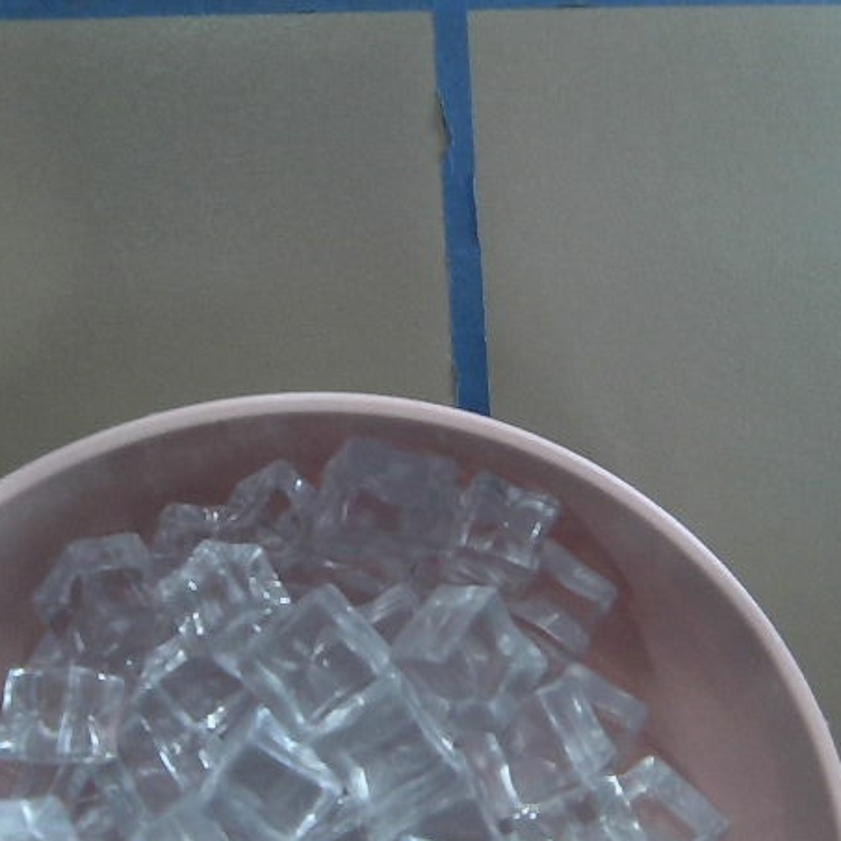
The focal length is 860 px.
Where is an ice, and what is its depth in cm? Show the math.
Pixel: (58, 719)
Opposite edges: (0, 714), (119, 714)
Apparent size = 119 − 0 = 119 px
True size ≈ 2.4 cm
Distance = focal length × true size ÷ apparent size = 860 × 2.4 ÷ 119 = 17.3 cm
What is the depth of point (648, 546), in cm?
16.1
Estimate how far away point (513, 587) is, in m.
0.182
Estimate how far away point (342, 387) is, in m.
0.245
